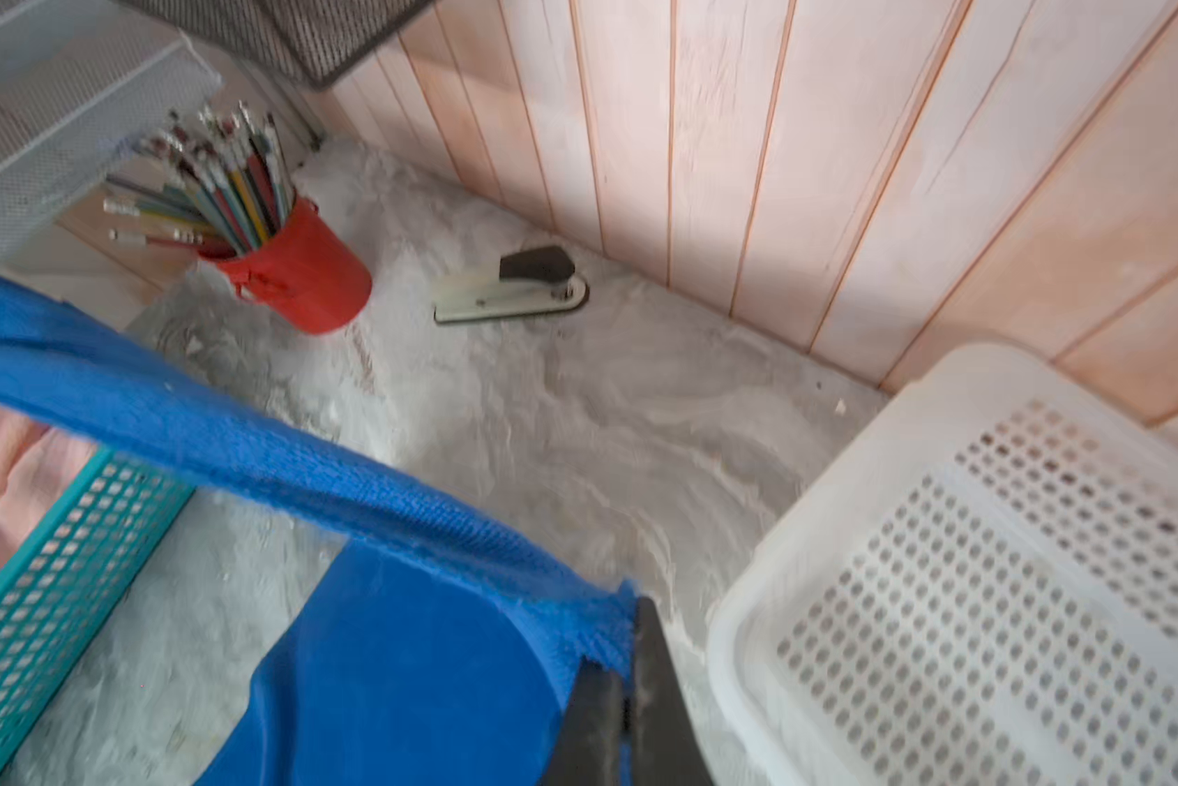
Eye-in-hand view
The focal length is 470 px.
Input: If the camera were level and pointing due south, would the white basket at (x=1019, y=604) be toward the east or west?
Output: west
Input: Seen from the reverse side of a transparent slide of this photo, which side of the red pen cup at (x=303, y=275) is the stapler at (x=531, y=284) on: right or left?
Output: left
